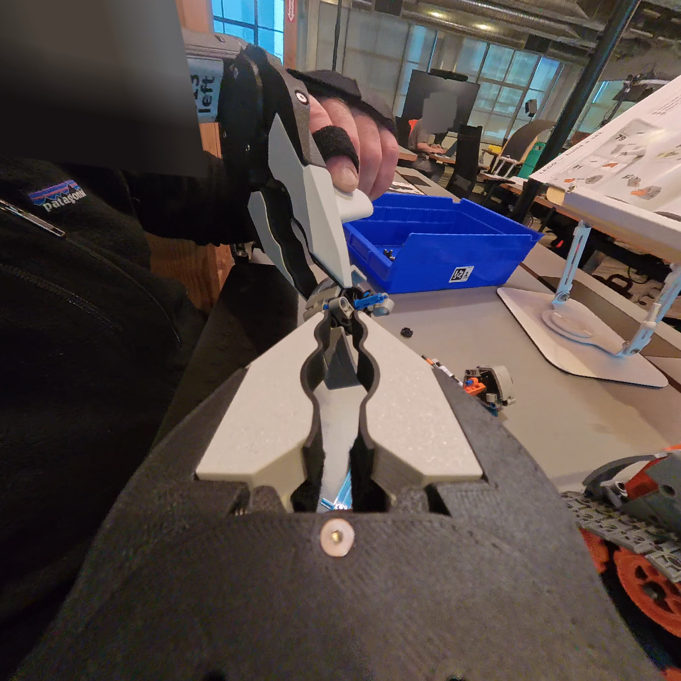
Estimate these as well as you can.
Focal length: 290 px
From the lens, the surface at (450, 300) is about 47 cm away.
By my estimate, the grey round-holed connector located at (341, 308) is 14 cm from the camera.
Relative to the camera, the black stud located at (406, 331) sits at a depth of 38 cm.
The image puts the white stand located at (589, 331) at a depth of 44 cm.
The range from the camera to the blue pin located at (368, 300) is 16 cm.
